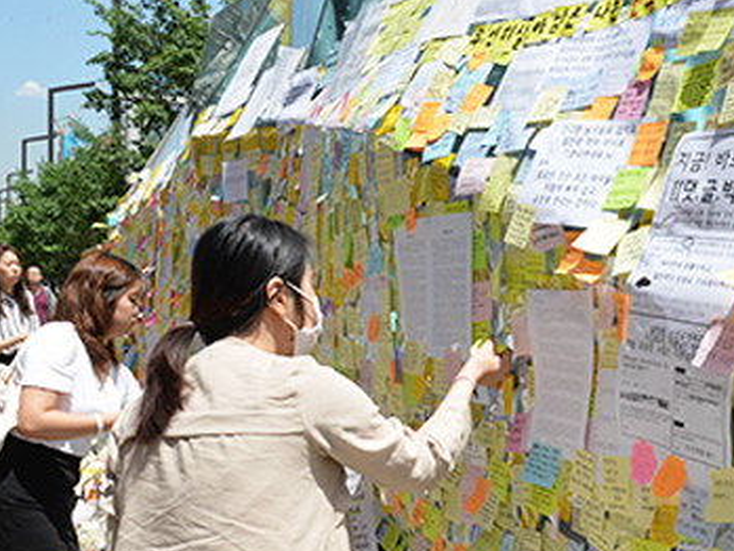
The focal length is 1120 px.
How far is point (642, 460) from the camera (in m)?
2.395
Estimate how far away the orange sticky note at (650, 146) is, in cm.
243.9
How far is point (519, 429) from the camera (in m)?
2.886
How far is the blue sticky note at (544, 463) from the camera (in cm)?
276.8
